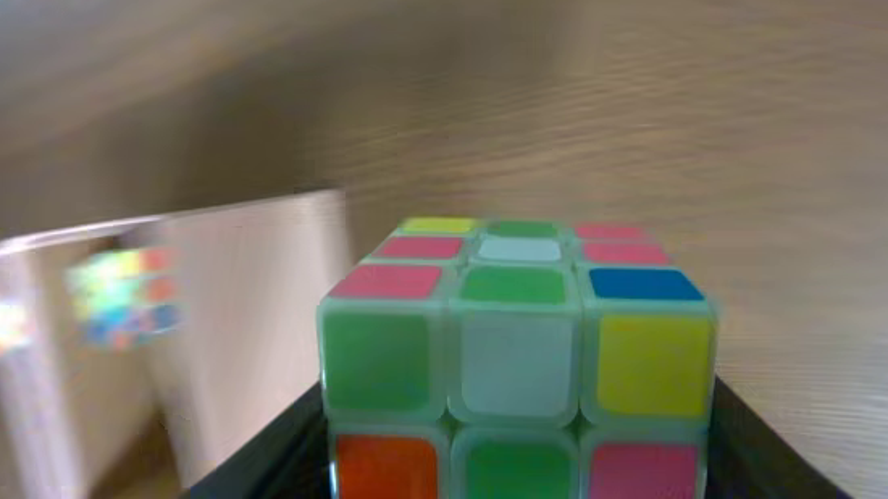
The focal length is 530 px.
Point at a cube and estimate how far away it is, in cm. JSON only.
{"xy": [512, 318], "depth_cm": 7.0}
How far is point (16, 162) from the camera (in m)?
0.454
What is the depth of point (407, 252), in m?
0.094
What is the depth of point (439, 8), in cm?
24.0
